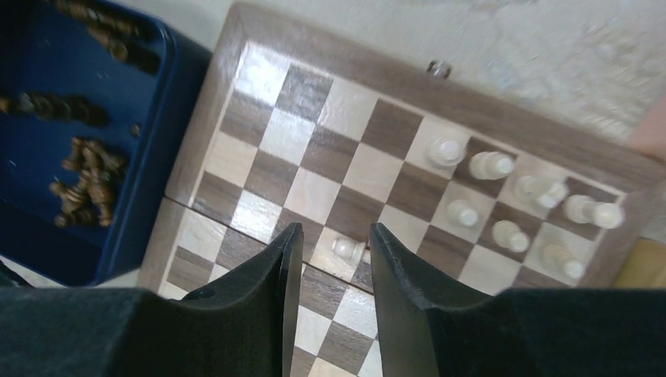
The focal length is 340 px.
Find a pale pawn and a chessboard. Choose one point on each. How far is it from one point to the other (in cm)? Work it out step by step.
Pale pawn: at (586, 211), depth ~ 18.5 cm
Chessboard: at (322, 119), depth ~ 22.0 cm
Gap in the image plane ~ 15.7 cm
Depth gap = 22.0 - 18.5 = 3.5 cm
Straight-line distance = sqrt(gap in the image plane**2 + depth gap**2) = sqrt(15.7**2 + 3.5**2) = 16.1 cm
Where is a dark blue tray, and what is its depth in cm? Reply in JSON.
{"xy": [54, 60], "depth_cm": 27.4}
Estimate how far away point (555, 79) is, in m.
0.22
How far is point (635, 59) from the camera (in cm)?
21.1
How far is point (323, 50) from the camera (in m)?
0.22
